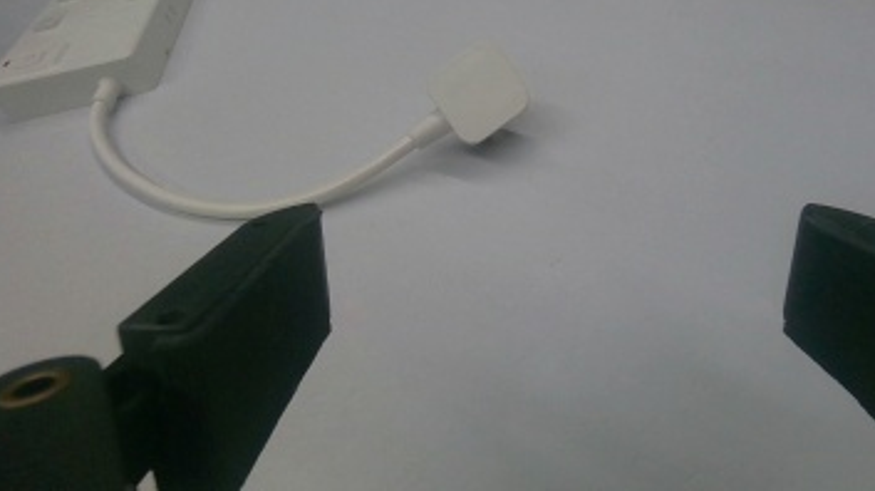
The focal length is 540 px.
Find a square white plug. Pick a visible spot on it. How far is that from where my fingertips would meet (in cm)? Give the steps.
Where the fingertips would meet: at (537, 224), depth ≈ 11.2 cm
Square white plug: at (477, 92), depth ≈ 23.9 cm
Ahead = object depth - fingertip depth = 23.9 - 11.2 = 12.7 cm
Right of the fingertips ≈ -1.7 cm
Down from the fingertips ≈ -5.1 cm
Total distance = √(ahead² + right² + down²) = √(12.7² + (-1.7)² + (-5.1)²) = 13.8 cm
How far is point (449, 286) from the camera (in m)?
0.21
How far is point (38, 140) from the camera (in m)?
0.31
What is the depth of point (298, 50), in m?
0.34
